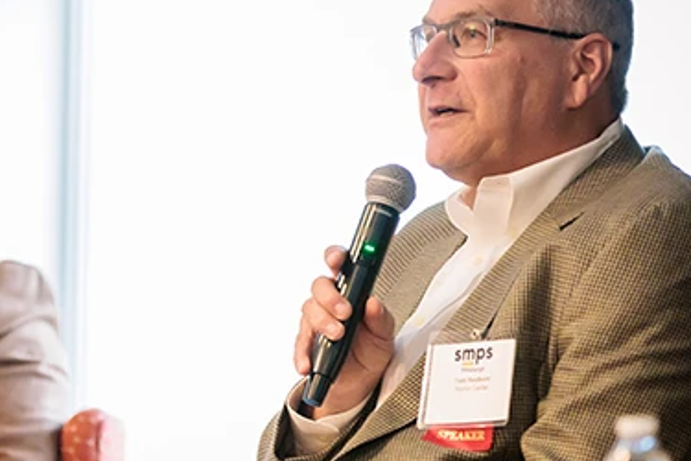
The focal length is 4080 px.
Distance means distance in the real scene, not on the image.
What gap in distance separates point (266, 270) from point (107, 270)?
100 cm

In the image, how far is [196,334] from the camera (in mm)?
10430

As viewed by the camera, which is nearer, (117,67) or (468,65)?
(468,65)

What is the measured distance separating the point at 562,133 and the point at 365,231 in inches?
24.9

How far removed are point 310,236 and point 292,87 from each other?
388 mm

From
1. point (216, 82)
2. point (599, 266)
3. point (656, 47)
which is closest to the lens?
point (599, 266)

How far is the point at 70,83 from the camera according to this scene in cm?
1129

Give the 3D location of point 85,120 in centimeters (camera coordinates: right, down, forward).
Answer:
(-72, -30, 1126)

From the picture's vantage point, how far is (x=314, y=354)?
5451mm

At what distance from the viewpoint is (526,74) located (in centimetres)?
581

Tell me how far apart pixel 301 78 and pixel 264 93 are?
0.71 feet

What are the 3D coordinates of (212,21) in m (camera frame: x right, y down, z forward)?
(-0.34, -0.54, 10.53)

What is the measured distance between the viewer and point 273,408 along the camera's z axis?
993cm

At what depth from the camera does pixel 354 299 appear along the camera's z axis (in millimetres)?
5355

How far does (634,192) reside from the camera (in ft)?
17.9

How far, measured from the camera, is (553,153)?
19.2 ft

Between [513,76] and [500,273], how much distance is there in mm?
365

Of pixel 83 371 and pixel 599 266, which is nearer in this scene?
pixel 599 266

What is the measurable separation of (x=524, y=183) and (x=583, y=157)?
9 centimetres

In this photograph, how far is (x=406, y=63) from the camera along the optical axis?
9.61m

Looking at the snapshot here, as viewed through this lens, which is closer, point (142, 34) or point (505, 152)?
point (505, 152)

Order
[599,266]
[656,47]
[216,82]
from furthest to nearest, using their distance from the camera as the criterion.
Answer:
[216,82]
[656,47]
[599,266]

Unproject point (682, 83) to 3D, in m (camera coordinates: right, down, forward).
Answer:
(0.69, -0.30, 8.43)
